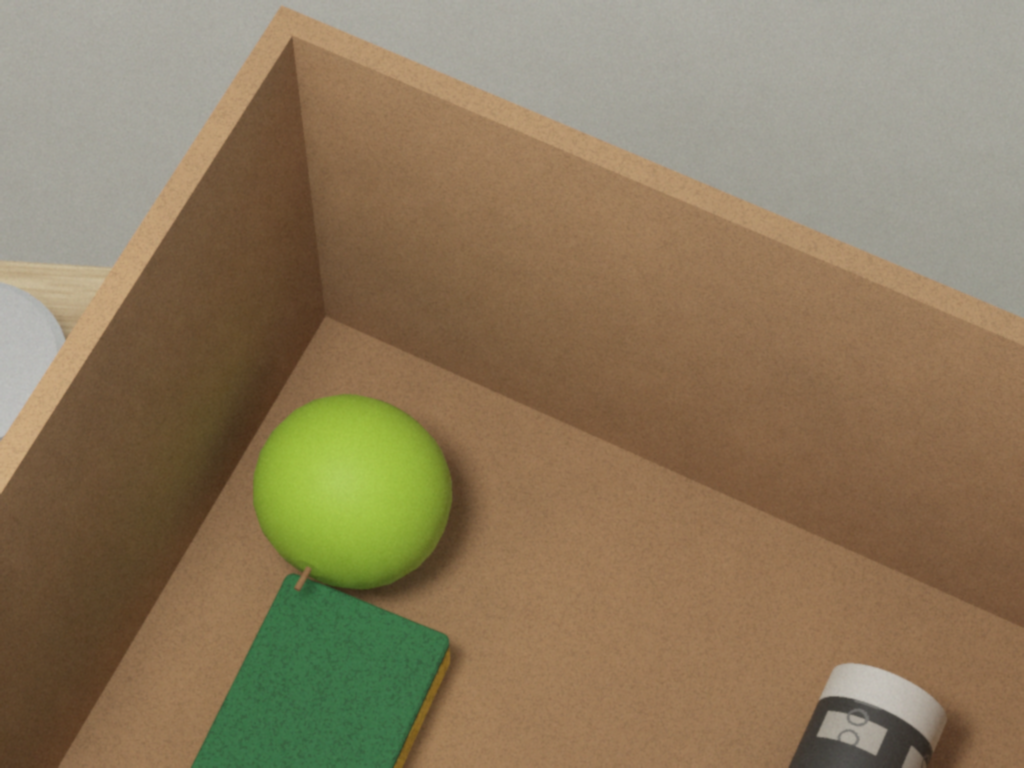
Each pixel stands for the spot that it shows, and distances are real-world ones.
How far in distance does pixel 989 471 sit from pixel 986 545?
0.202 ft

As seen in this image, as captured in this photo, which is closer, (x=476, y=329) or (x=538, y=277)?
(x=538, y=277)

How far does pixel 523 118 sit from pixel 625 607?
244 mm

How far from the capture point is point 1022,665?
101.6 centimetres

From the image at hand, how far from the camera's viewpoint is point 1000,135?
1.56 metres

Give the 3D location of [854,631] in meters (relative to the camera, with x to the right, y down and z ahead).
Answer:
(0.142, 0.102, 1.022)

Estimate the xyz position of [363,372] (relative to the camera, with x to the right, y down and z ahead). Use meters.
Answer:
(-0.064, -0.005, 1.072)

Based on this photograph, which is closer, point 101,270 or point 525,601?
point 525,601

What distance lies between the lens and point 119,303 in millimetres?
840

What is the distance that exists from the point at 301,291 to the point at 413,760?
200mm

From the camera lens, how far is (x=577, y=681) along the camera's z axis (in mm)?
1011

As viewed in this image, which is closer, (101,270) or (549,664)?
(549,664)

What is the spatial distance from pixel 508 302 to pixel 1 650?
0.815ft

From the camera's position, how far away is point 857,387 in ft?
3.00

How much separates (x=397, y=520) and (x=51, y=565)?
5.80 inches

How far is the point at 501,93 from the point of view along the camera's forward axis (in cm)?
155.3

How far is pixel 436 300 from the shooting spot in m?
1.02

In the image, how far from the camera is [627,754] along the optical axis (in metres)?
1.00

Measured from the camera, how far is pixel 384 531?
968mm

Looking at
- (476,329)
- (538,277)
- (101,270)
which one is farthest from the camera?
(101,270)

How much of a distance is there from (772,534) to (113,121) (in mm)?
720

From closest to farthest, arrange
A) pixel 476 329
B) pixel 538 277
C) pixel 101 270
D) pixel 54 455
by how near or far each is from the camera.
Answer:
pixel 54 455
pixel 538 277
pixel 476 329
pixel 101 270

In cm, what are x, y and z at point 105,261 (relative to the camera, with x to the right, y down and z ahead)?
(-29.4, -8.8, 178.5)
